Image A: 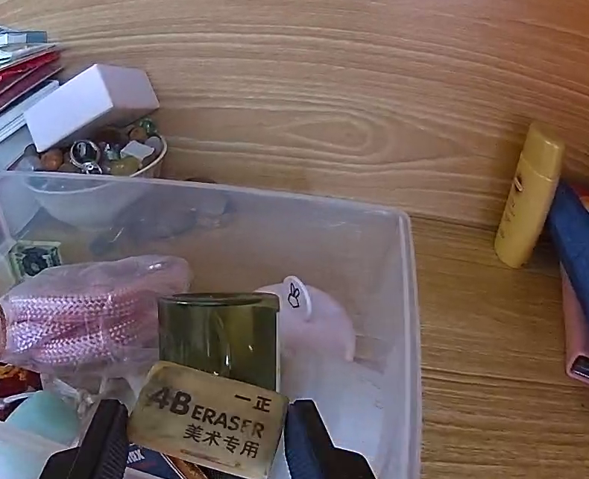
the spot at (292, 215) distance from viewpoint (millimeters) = 231
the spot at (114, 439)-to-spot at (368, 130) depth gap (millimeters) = 242
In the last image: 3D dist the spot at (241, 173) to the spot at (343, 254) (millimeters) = 153
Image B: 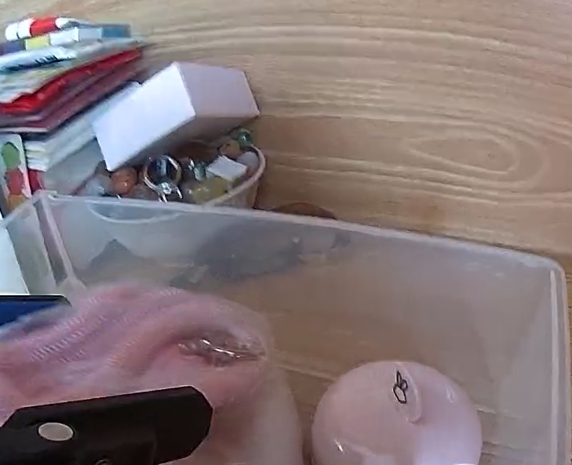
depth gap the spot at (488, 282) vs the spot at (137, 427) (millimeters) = 74
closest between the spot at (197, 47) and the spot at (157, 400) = spot at (157, 400)
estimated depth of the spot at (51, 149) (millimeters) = 267
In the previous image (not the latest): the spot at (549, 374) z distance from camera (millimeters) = 239
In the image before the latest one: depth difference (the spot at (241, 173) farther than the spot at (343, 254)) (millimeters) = 125
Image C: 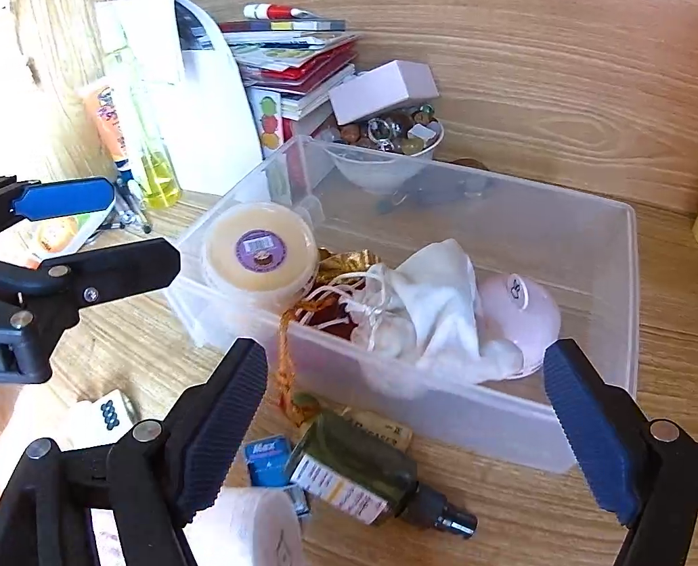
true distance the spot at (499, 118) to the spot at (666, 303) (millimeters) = 221
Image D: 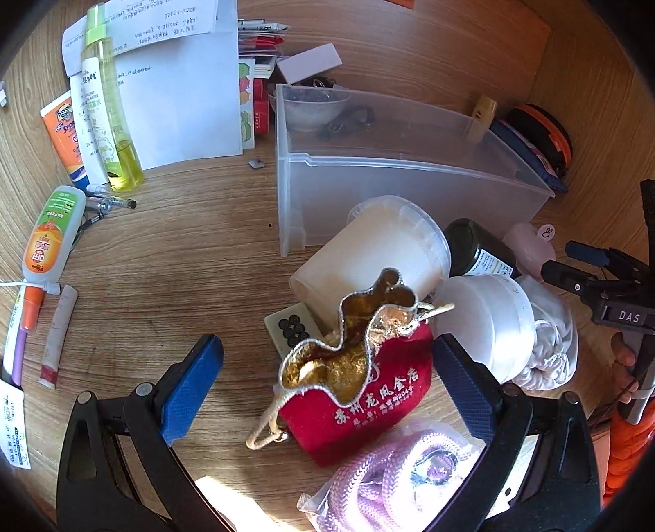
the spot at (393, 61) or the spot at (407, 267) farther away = spot at (393, 61)
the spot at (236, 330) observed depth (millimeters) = 137
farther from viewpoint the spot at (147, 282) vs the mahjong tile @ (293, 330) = spot at (147, 282)
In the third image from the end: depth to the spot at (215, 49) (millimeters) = 312
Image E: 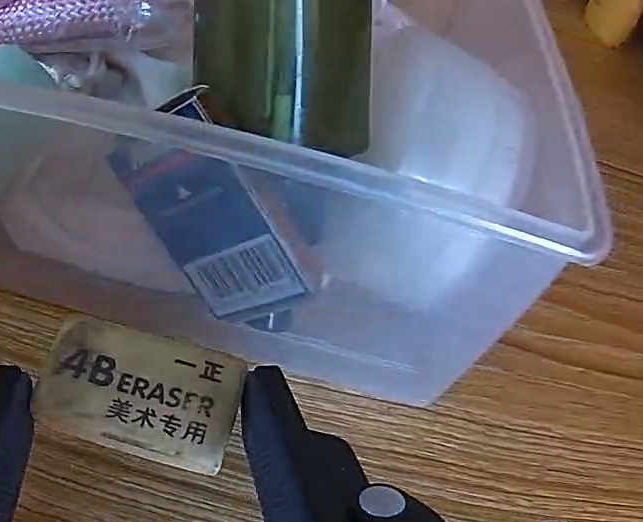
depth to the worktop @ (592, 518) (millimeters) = 148
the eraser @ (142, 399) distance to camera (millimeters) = 115
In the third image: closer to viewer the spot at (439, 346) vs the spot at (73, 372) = spot at (439, 346)
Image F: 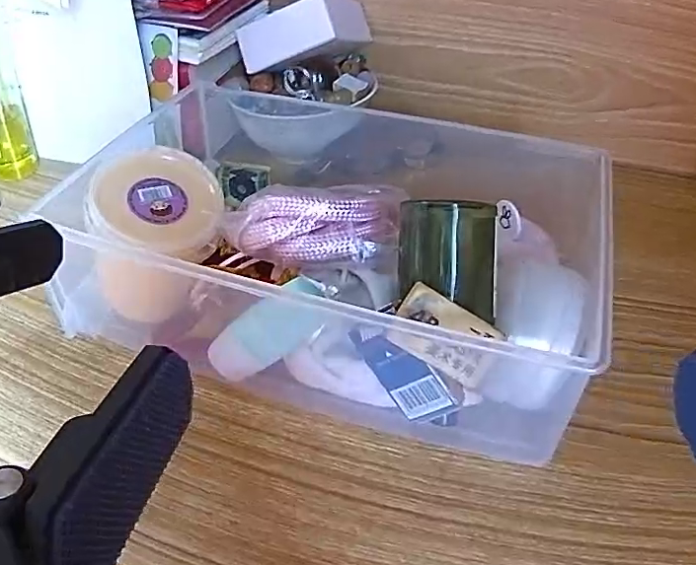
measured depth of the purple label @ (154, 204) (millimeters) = 270
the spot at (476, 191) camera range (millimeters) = 339
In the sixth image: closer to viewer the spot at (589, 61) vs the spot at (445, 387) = spot at (445, 387)
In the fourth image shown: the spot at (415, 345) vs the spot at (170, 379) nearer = spot at (170, 379)
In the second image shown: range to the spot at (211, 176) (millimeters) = 280
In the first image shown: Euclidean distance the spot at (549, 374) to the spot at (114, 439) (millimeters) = 247
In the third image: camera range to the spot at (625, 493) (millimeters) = 56
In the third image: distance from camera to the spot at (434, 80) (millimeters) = 350
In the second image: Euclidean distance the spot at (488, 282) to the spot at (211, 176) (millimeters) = 162
